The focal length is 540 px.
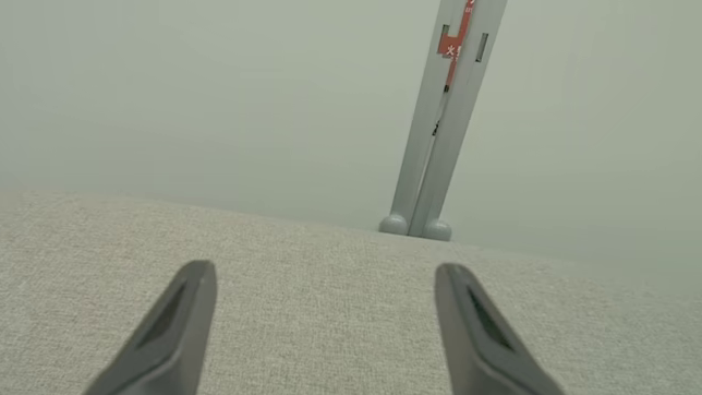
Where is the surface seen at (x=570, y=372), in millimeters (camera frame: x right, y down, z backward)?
(126, 101, -308)

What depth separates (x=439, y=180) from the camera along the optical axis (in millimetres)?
763

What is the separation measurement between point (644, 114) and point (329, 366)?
0.639m

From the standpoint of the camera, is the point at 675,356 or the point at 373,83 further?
the point at 373,83

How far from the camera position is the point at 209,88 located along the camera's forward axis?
0.684m

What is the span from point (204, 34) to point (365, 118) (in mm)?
226

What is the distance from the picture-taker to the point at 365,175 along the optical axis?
75.1cm

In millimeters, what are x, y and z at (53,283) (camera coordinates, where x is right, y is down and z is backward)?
(-178, 51, -303)

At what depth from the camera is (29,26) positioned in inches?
24.98

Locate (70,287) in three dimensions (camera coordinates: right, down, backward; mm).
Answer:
(-166, 53, -301)

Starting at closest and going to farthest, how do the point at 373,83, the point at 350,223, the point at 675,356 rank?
the point at 675,356 < the point at 373,83 < the point at 350,223

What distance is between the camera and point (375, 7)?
65.9 cm

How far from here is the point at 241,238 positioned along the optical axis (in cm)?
39.1

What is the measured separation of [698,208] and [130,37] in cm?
81.3

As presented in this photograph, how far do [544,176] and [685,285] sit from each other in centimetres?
31.8

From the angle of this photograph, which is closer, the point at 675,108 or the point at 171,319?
the point at 171,319

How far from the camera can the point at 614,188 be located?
78.1cm

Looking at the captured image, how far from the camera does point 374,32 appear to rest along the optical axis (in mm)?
672

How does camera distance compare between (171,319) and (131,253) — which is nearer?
(171,319)

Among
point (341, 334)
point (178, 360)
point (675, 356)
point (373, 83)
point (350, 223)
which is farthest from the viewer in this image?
point (350, 223)

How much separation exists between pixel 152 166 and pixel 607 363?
59.9 cm

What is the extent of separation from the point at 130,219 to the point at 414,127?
1.412 ft

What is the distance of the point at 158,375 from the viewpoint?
74 millimetres
